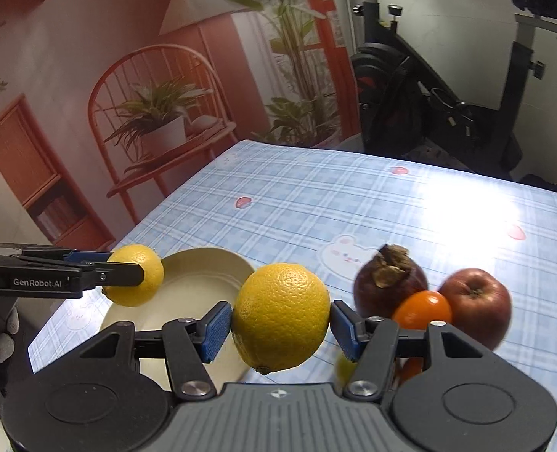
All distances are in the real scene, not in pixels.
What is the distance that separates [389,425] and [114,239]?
988 mm

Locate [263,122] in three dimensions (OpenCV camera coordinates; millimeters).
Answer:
(-50, -351, 918)

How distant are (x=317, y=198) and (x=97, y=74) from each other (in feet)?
2.378

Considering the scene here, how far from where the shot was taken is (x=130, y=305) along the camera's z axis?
21.7 centimetres

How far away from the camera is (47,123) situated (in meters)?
0.582

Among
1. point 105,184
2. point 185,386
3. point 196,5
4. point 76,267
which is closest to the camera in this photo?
point 185,386

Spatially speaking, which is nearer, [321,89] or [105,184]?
[105,184]

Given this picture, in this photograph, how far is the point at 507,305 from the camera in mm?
132

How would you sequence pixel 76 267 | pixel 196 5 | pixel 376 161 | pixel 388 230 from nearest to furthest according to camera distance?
pixel 76 267
pixel 388 230
pixel 376 161
pixel 196 5

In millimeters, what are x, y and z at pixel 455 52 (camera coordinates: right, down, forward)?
(724, -722, 839)

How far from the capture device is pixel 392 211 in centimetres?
30.8

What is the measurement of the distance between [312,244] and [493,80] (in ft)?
3.626

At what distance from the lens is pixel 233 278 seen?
285 mm

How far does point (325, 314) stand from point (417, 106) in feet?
3.396

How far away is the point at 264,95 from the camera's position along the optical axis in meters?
0.872

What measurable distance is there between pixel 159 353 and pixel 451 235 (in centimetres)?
27.9

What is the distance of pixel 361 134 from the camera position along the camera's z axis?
1.144 meters

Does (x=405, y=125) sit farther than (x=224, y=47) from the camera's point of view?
Yes

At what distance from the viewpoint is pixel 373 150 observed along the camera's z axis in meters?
1.211

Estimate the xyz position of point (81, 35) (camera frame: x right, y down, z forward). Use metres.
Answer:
(-0.546, -0.543, 0.514)

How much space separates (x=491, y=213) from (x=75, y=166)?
968 millimetres

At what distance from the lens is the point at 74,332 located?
307 millimetres

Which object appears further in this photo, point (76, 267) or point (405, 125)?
point (405, 125)
